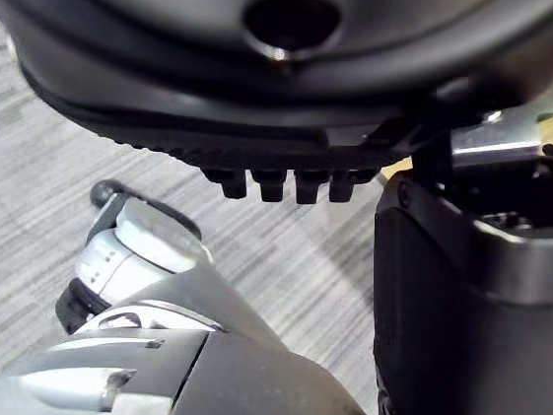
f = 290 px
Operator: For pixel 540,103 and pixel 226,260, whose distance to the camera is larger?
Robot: pixel 226,260
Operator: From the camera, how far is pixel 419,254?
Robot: 6.0 cm
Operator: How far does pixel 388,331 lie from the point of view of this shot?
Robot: 7.1 cm
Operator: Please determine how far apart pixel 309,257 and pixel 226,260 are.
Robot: 17.7 cm
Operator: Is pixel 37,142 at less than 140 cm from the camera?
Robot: yes
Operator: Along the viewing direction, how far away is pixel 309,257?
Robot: 63.5 cm
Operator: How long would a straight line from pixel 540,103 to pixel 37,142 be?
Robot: 72.7 cm
